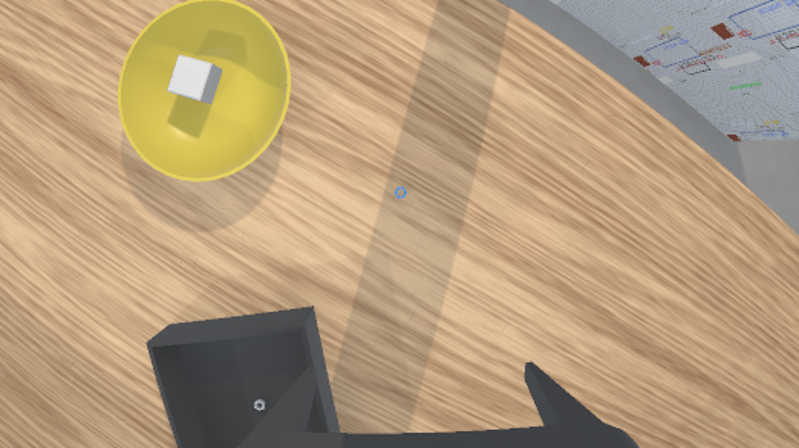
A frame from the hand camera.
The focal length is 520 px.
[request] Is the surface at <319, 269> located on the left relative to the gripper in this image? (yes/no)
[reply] yes
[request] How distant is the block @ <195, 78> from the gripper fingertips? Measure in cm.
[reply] The fingertips are 34.5 cm from the block @ <195, 78>.
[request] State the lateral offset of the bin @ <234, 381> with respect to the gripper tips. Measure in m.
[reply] 0.163 m to the left, more or less.
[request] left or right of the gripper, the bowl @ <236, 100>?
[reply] Left, judging by the image.
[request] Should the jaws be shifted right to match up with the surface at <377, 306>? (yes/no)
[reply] no
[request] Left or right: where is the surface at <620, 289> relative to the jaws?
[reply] That's right.
